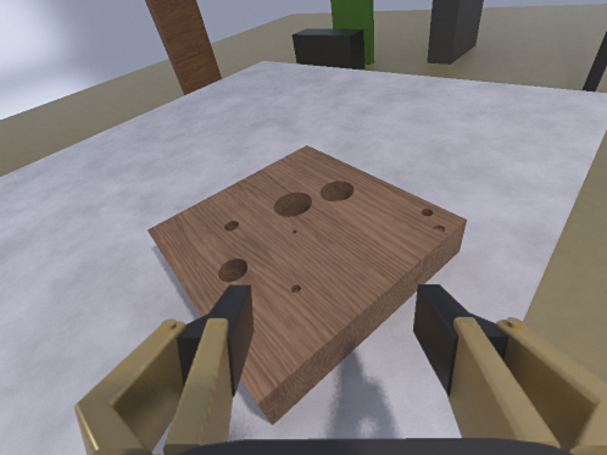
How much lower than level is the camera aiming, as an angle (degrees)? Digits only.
42
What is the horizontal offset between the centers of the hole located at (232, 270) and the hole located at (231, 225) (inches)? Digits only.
2.2
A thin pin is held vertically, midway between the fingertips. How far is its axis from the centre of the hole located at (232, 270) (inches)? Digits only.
4.7
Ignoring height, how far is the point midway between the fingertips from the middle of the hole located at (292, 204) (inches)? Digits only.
6.5
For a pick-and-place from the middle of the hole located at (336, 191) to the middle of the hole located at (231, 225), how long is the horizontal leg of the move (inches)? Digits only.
4.2
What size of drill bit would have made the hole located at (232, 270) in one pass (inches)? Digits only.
0.9
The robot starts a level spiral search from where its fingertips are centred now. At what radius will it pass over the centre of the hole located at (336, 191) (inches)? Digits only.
6.9
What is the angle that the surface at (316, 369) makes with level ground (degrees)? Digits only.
90
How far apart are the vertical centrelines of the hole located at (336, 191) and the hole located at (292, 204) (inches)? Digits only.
1.8
